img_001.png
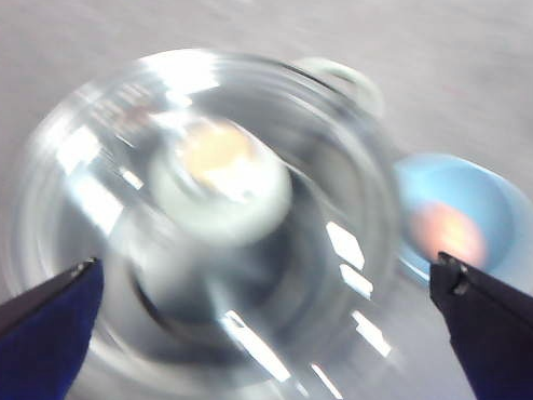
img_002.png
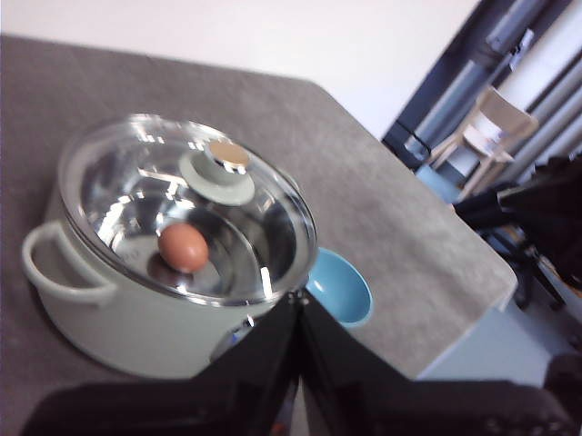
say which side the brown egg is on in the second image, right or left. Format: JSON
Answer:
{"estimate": "left"}
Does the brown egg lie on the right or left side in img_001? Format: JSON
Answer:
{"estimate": "right"}
